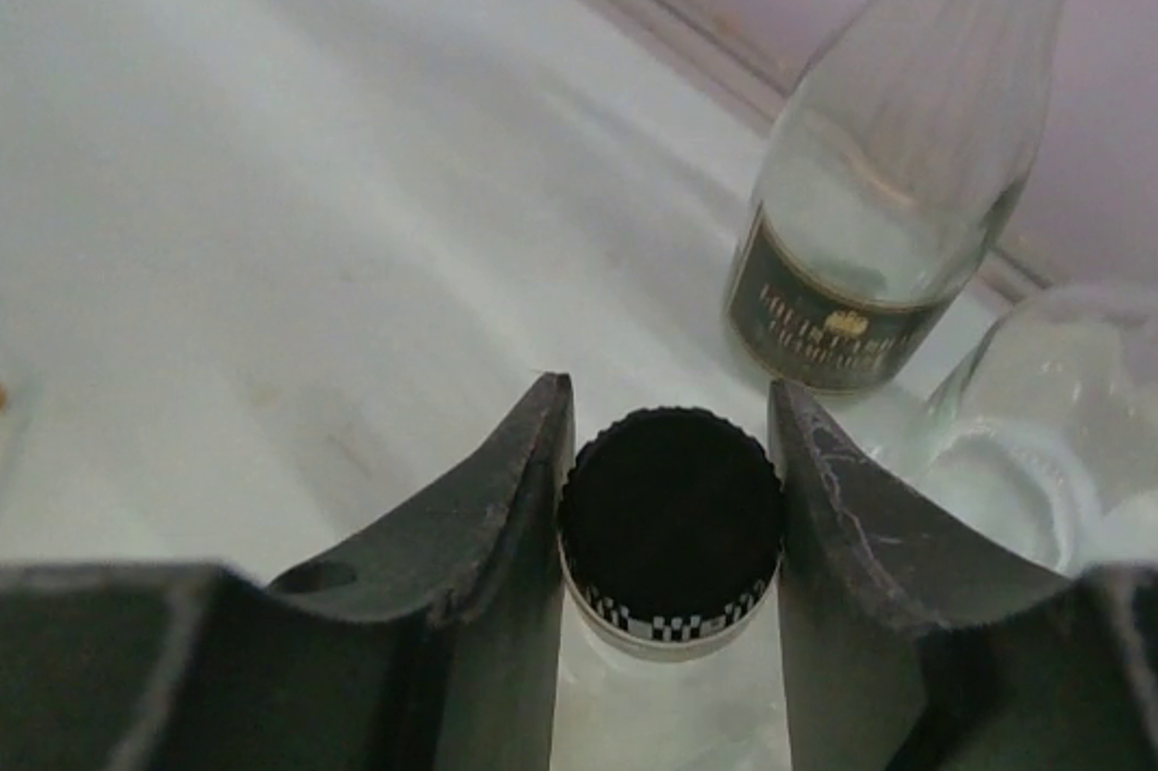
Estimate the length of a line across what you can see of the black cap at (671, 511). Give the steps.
True size ≈ 2.9 cm
Edges: (671, 409), (671, 650)
Size in pixels = 650 − 409 = 241 px
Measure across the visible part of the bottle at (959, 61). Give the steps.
True size ≈ 5.5 cm
Edges: (863, 13), (1046, 105)
Size in pixels = √((1046 − 863)² + (105 − 13)²) = 205 px
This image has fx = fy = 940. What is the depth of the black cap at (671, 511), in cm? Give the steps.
Depth = focal length × true size ÷ size in pixels = 940 × 2.9 ÷ 241 = 11.3 cm
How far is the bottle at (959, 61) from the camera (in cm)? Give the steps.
Depth = focal length × true size ÷ size in pixels = 940 × 5.5 ÷ 205 = 25.2 cm
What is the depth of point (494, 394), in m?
0.39
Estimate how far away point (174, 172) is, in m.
0.42
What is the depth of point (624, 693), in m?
0.34
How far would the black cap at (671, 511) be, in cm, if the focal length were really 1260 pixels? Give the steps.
Depth = focal length × true size ÷ size in pixels = 1260 × 2.9 ÷ 241 = 15.2 cm
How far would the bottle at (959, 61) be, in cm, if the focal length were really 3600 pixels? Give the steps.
Depth = focal length × true size ÷ size in pixels = 3600 × 5.5 ÷ 205 = 96.6 cm
